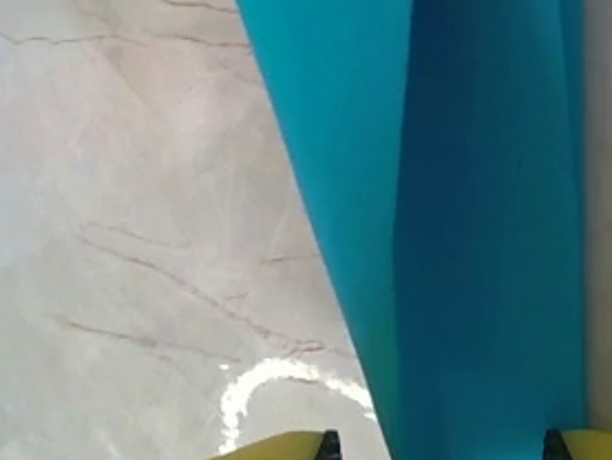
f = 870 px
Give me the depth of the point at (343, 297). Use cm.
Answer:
10.0
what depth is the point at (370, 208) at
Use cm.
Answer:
9.0
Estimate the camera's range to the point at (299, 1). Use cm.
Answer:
8.6
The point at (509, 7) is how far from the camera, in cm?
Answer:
7.3
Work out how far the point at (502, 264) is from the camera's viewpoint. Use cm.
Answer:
8.4
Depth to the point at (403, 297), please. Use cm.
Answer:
9.1
